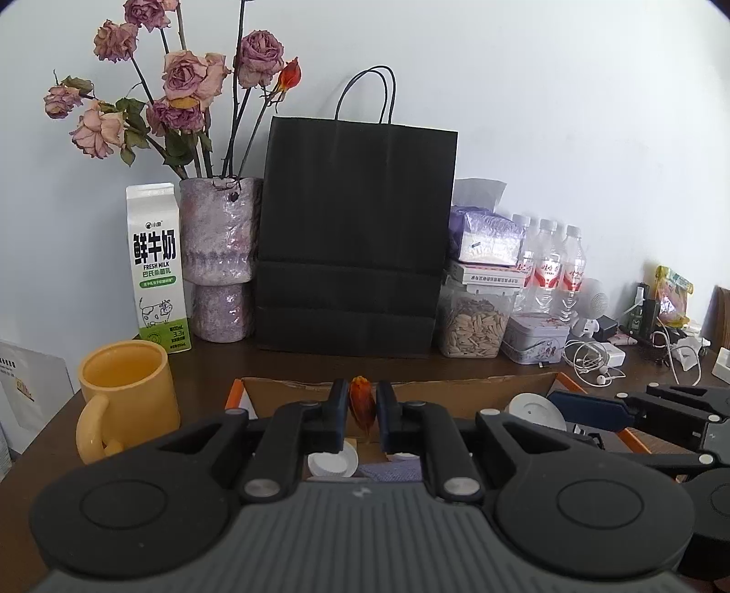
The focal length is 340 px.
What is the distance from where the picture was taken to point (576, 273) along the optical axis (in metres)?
0.543

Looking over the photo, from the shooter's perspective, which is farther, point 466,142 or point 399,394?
point 466,142

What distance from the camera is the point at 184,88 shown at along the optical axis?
0.897ft

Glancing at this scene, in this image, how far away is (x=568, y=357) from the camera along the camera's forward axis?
50.7 centimetres

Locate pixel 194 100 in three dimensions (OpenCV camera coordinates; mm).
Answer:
(-182, -220, 286)

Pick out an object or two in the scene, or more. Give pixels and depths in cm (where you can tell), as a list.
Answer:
- open cardboard box (456,388): 30.3 cm
- tin (536,340): 47.9 cm
- seed jar (475,326): 48.0 cm
- yellow mug (126,395): 22.1 cm
- small orange-red dried bud (363,405)
- milk carton (158,269): 37.9 cm

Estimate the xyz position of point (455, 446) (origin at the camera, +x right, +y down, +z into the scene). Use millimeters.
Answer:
(22, 34, 74)

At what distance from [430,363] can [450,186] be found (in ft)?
0.819

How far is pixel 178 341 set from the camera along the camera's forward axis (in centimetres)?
42.5

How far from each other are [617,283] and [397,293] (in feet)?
1.800

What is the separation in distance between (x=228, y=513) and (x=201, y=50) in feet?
2.115

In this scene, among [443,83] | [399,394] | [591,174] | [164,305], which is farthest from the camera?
[591,174]

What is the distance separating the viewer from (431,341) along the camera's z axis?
0.486 meters

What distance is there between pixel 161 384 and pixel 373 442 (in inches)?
7.97

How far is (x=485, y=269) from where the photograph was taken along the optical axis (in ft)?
1.383

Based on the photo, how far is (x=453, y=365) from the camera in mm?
481

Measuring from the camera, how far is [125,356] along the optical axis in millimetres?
282

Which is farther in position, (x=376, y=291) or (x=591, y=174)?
(x=591, y=174)
